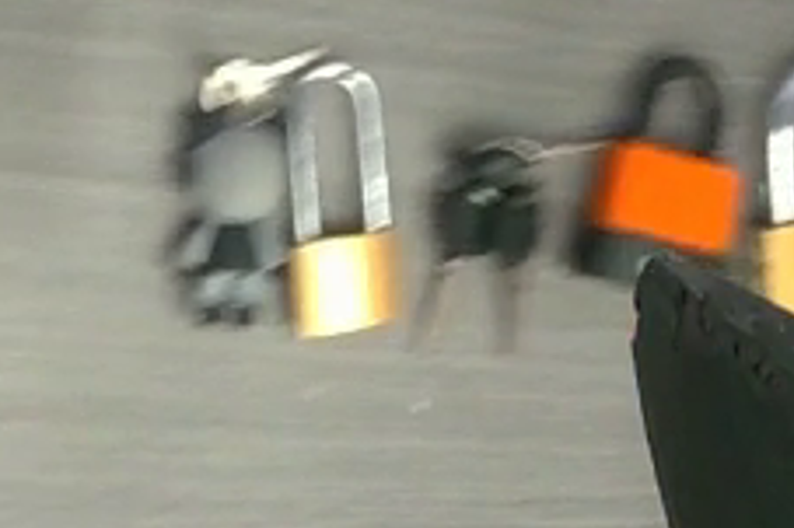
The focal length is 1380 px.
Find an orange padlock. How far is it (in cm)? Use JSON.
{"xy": [662, 194], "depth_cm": 40.2}
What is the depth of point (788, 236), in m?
0.435
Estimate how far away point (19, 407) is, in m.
0.358
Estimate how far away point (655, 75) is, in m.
0.417
